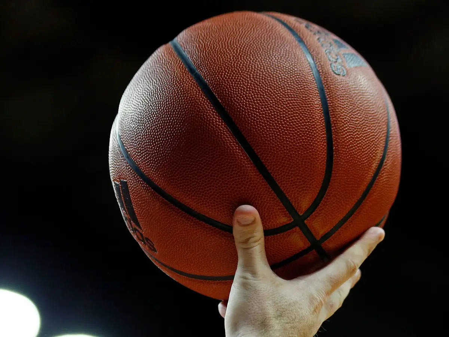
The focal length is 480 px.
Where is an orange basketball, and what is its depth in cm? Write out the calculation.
Pixel: (253, 146)
Endpoints: (113, 187), (392, 106)
Span in pixels = sqrt((392 - 113)**2 + (187 - 106)**2) = 291 px
Actual span ~ 24.0 cm
Depth = focal length * actual span / span in pixels = 480 * 24.0 / 291 = 39.6 cm
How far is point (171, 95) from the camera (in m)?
0.396
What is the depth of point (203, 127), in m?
0.382
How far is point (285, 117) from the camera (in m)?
0.376
